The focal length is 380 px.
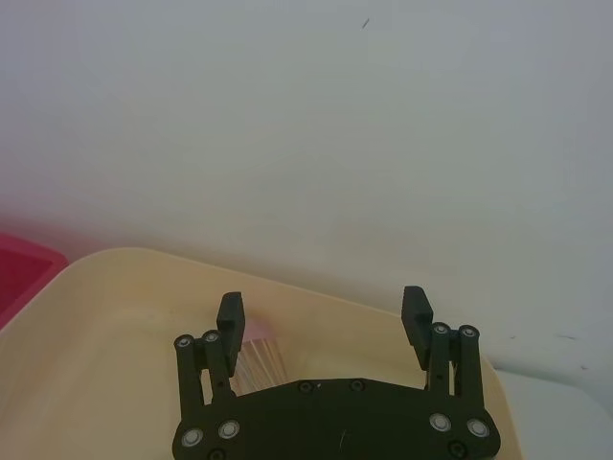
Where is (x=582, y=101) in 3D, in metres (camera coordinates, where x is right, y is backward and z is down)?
(0.154, -0.209, -0.072)

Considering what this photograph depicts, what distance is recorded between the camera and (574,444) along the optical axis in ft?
1.033

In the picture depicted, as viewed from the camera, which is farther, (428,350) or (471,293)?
(471,293)

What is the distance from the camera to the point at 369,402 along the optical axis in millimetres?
109

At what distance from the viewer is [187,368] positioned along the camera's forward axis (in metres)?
0.136

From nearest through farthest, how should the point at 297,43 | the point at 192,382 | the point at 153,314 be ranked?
the point at 192,382
the point at 297,43
the point at 153,314

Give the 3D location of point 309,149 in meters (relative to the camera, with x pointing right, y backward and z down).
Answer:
(0.001, -0.254, -0.054)

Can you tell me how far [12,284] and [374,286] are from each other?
0.309 m

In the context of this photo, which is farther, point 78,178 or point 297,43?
point 78,178

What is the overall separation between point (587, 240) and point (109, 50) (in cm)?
34.5

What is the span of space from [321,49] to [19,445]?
12.92 inches

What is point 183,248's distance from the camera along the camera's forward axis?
0.334 metres

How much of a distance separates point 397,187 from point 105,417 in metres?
0.277

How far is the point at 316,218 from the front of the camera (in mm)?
290

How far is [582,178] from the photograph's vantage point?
9.33 inches

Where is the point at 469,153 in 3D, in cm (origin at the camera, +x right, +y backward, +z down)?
(10.3, -23.8, -4.8)

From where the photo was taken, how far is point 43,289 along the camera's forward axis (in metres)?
0.270

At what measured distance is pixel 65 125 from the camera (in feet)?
0.891

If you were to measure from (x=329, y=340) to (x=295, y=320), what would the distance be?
3.6 cm

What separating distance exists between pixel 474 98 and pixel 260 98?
0.424ft

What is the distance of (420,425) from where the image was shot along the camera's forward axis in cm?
10.1

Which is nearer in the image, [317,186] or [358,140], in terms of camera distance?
[358,140]

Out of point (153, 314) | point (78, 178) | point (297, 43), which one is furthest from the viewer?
point (153, 314)
